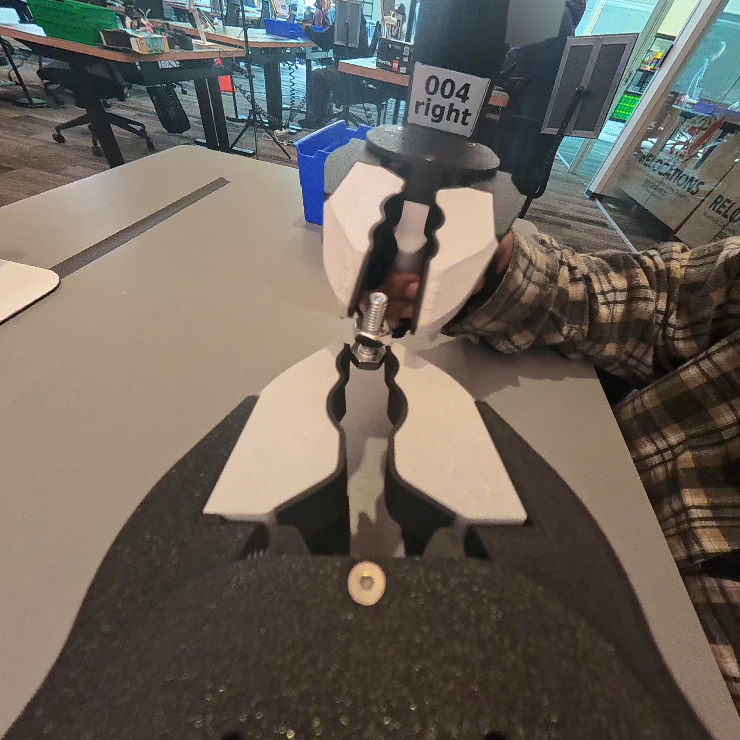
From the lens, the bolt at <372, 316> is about 10.8 centimetres away.
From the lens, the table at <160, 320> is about 30.5 centimetres away.
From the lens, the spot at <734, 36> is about 230.6 centimetres away.
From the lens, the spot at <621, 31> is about 357.8 centimetres away.
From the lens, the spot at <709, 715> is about 16.4 centimetres away.
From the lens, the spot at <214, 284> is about 35.4 centimetres away.
